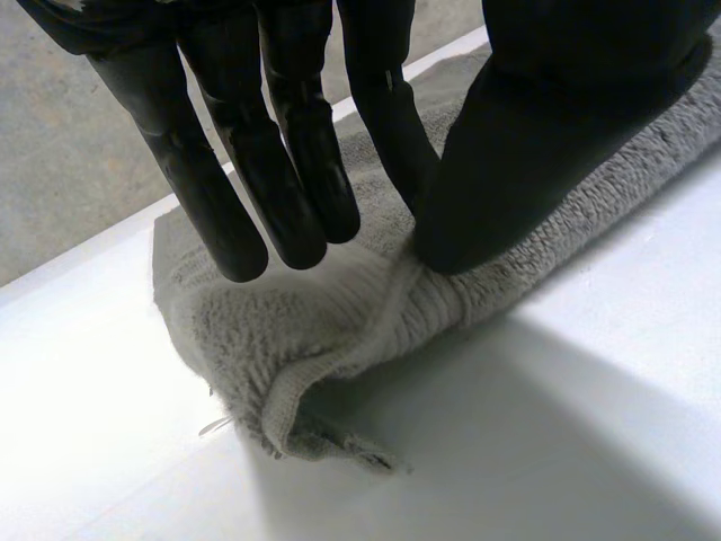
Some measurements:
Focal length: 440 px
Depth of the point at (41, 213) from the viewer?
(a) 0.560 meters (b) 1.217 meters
a
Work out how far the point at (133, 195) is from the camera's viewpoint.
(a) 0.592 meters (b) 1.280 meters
a
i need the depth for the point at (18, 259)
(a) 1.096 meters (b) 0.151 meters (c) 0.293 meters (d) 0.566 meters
d
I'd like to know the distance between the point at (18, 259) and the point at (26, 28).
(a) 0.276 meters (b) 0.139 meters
a
